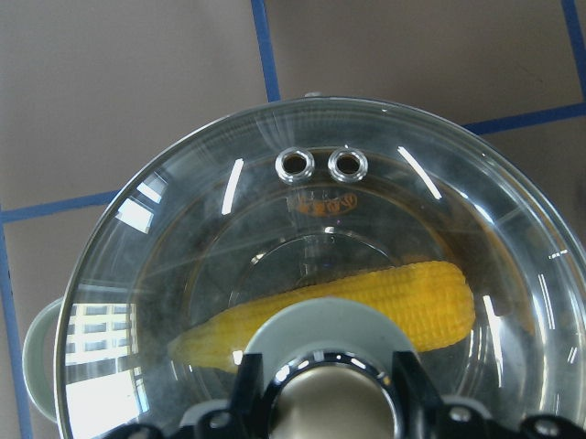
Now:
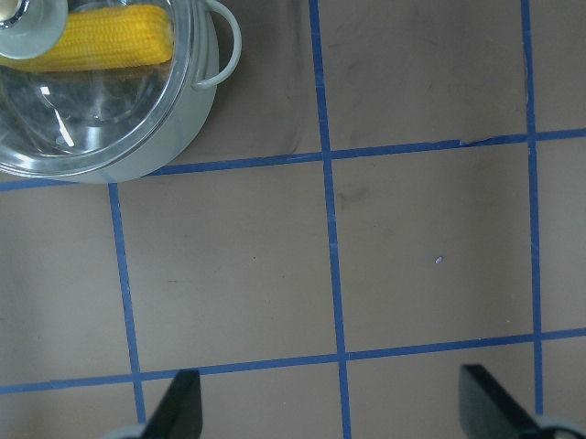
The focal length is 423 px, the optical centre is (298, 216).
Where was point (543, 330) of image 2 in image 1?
out of view
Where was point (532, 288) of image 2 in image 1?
out of view
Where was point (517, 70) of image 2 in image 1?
out of view
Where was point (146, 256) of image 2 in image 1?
out of view
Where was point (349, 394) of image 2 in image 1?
out of view
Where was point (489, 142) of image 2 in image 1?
out of view
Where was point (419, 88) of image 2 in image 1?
out of view
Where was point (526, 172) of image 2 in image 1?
out of view
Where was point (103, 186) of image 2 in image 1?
out of view
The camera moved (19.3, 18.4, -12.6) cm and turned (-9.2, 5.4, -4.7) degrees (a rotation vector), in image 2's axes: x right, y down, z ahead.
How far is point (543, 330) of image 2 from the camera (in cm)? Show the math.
Match in image 1: out of view, so can't triangulate
Estimated depth ≈ 50.9 cm
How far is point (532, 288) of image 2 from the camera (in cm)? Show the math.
Match in image 1: out of view, so can't triangulate
Estimated depth ≈ 50.2 cm
